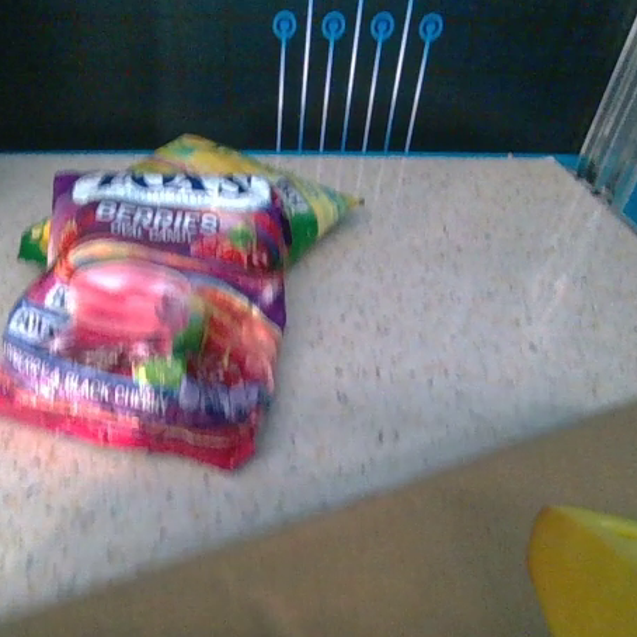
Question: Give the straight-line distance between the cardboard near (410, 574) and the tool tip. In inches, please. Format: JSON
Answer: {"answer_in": 2.1}

